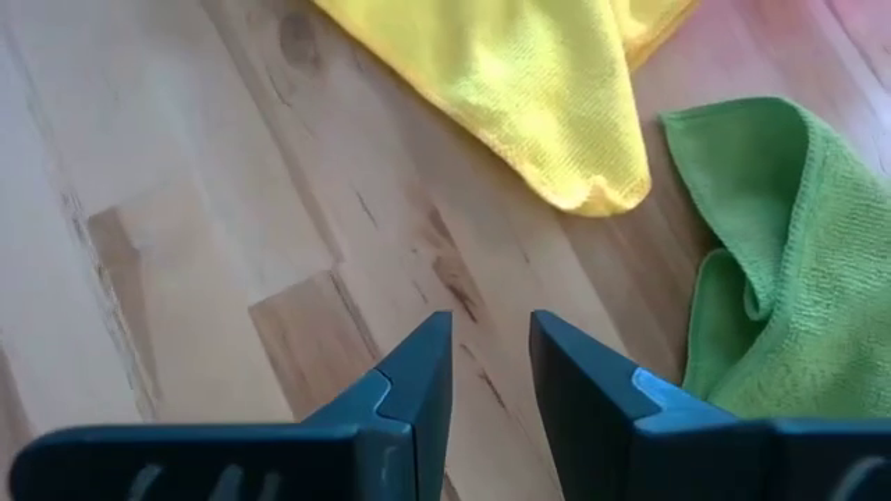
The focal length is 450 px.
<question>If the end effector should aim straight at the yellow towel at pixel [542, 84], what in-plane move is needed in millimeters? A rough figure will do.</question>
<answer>right: 27mm, then up: 55mm</answer>
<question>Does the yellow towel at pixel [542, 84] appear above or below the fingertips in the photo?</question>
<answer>above</answer>
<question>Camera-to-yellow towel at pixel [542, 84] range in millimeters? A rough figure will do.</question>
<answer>about 187mm</answer>
